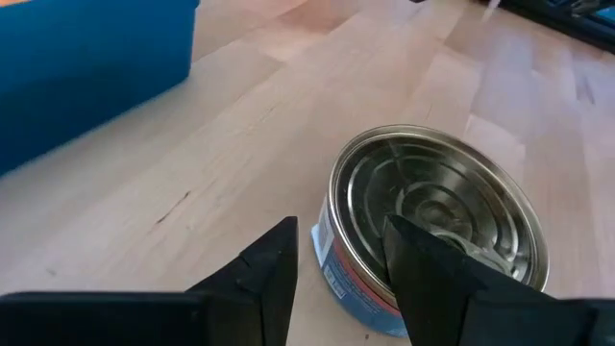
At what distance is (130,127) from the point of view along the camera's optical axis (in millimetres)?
203

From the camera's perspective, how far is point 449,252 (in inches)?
3.02

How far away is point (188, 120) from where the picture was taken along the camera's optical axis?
8.57 inches

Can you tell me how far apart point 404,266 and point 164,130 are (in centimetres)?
18.2

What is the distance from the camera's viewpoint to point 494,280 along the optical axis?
0.207 feet

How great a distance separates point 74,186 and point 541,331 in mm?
215

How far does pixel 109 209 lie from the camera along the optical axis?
6.89 inches

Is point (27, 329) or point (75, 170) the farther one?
point (75, 170)

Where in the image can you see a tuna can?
(437, 201)

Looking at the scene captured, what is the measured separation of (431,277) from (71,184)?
196mm

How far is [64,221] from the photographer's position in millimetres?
166

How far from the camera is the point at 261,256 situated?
75 mm

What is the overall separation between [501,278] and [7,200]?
22.6cm

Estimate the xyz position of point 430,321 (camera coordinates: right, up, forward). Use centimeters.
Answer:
(2.9, -3.5, 7.4)

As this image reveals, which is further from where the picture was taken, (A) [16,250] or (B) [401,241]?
(A) [16,250]

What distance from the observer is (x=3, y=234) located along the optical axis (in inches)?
6.13

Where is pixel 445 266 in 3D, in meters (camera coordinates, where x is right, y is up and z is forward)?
(0.030, -0.020, 0.069)
